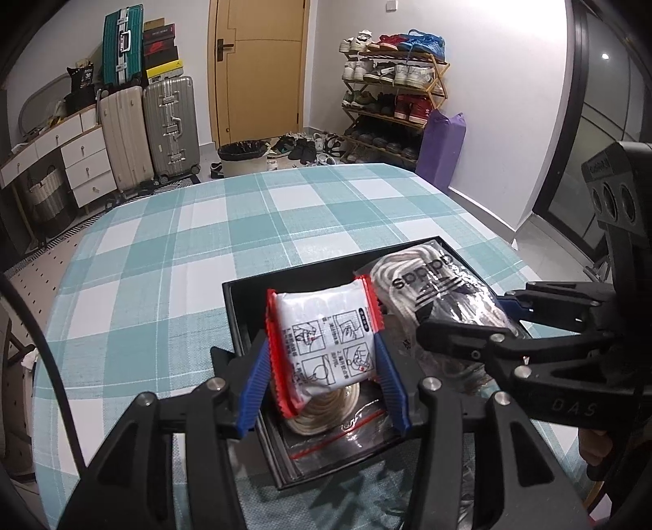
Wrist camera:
**depth from camera for the spot at pixel (375, 333)
(Unit: inches) Round it.**
5 inches

**How far back from the lens is the spot at pixel (180, 369) in inches? Round it.**
7 inches

**How far off is the spot at pixel (169, 418) from whoever took this picture in inches? Round it.**
2 inches

**Out of the spot at pixel (284, 158) and the spot at pixel (232, 142), which one is the farther away?**
the spot at pixel (232, 142)

